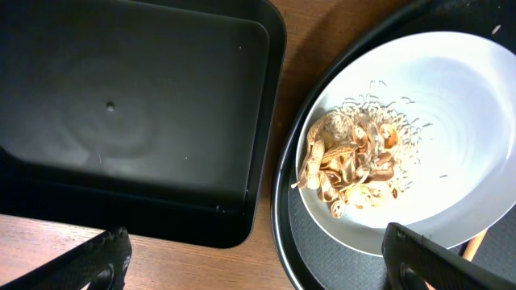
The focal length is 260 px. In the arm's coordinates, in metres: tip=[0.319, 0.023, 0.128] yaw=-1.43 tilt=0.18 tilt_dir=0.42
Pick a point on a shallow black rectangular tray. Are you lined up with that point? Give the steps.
Shallow black rectangular tray: pixel (121, 105)
Where the gripper would land: (265, 142)
Error right in the image ≈ -0.122 m
Error up in the image ≈ 0.028 m
Image right, in the arm's axes = (cos(yaw), sin(yaw)) = (cos(-1.43), sin(-1.43)) = (0.140, -0.990)
Image up, in the arm's axes = (-sin(yaw), cos(yaw)) = (0.990, 0.140)
Move = error right * image right + error up * image up = -0.122 * (0.140, -0.990) + 0.028 * (0.990, 0.140) = (0.011, 0.125) m
Goal = tip + move = (0.319, 0.023) + (0.011, 0.125) = (0.330, 0.148) m
Distance to move = sqrt(0.011^2 + 0.125^2) = 0.125 m
Lined up (within 0.02 m)? 0.125 >= 0.02, so no
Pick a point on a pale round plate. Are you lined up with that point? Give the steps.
Pale round plate: pixel (451, 105)
Where the gripper would land: (265, 142)
Error right in the image ≈ 0.147 m
Error up in the image ≈ 0.034 m
Image right, in the arm's axes = (cos(yaw), sin(yaw)) = (cos(-1.43), sin(-1.43)) = (0.140, -0.990)
Image up, in the arm's axes = (-sin(yaw), cos(yaw)) = (0.990, 0.140)
Move = error right * image right + error up * image up = 0.147 * (0.140, -0.990) + 0.034 * (0.990, 0.140) = (0.054, -0.141) m
Goal = tip + move = (0.319, 0.023) + (0.054, -0.141) = (0.373, -0.118) m
Distance to move = sqrt(0.054^2 + (-0.141)^2) = 0.151 m
Lined up (within 0.02 m)? 0.151 >= 0.02, so no
